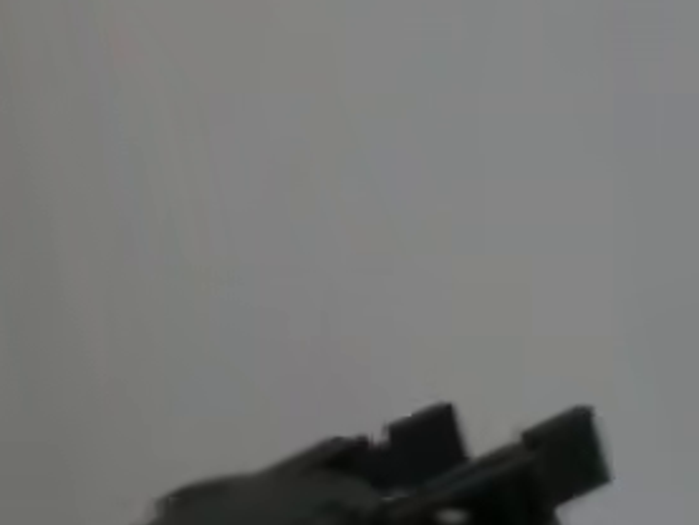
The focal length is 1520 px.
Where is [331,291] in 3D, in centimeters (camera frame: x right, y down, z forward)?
(-1.0, 1.7, 88.4)

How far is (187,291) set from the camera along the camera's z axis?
3.350 feet

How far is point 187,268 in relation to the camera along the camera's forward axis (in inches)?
40.08

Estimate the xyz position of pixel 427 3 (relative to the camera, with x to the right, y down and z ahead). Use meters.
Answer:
(0.040, -0.131, 0.788)

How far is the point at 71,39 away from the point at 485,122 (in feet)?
1.487

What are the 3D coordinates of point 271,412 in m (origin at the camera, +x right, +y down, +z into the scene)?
(-0.049, 0.093, 0.949)

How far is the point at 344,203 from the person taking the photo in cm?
86.5

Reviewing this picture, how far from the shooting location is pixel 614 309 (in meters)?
0.698

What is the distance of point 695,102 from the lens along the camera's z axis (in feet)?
2.131

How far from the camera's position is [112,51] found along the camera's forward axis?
1073mm

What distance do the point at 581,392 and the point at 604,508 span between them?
0.186ft

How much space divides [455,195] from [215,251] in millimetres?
246

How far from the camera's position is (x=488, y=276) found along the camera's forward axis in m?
0.769

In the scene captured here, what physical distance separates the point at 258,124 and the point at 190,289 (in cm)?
14.1

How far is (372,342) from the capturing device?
2.807ft

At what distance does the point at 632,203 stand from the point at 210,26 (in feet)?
1.219

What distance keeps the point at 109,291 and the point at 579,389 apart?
19.11 inches

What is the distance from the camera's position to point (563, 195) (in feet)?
2.361
